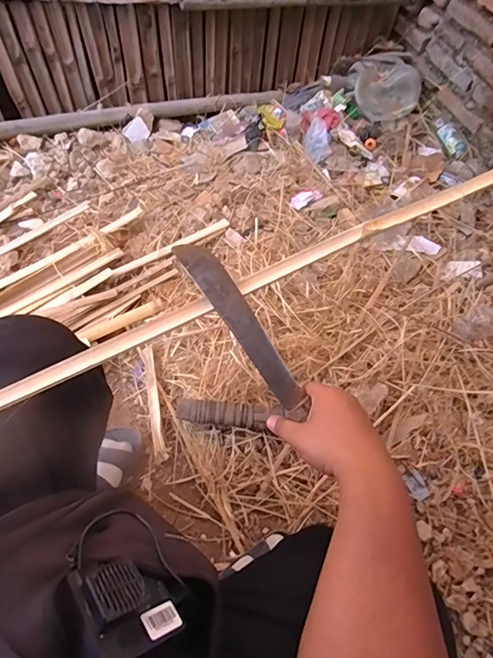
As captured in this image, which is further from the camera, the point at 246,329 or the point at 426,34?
the point at 426,34

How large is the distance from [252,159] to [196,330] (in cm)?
63.5

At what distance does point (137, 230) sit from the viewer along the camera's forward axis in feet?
3.57

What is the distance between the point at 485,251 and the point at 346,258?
1.267 feet

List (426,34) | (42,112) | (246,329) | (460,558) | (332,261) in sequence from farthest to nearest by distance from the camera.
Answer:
(426,34), (42,112), (332,261), (460,558), (246,329)

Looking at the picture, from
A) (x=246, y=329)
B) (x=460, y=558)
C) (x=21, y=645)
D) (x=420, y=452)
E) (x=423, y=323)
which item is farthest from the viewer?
(x=423, y=323)

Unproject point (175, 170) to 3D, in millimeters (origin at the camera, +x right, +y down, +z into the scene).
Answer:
(-203, -453, 1210)

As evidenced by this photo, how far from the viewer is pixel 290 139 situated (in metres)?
1.30

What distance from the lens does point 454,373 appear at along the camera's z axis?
90.1 centimetres

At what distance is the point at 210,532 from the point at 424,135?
1.29 meters

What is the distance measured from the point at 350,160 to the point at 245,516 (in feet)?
3.40

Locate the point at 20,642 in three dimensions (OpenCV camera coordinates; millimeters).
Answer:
(-158, 219, 296)

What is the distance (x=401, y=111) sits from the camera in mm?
1367

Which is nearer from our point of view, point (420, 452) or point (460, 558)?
point (460, 558)

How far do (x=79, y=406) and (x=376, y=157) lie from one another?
1.16 meters

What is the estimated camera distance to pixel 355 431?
1.319 feet

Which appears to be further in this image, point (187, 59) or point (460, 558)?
point (187, 59)

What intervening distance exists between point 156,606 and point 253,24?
1433mm

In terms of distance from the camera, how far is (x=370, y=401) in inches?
33.50

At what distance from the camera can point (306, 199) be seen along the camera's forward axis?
3.827ft

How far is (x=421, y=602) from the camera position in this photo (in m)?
0.32

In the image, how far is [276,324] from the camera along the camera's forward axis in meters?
0.93

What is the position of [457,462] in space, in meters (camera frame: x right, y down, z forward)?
(0.412, 0.259, 0.821)
